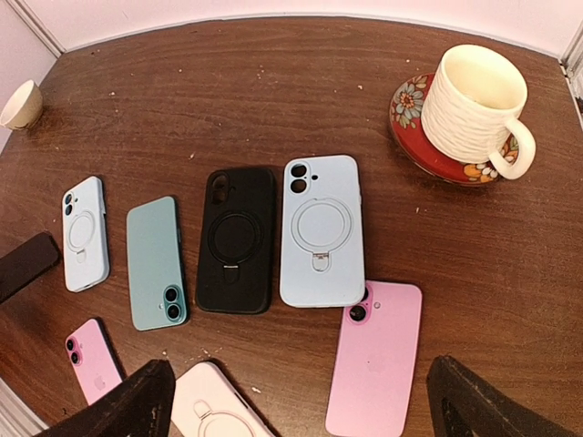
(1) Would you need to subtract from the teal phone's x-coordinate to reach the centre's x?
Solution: no
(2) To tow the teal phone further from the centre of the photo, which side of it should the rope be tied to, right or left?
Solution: left
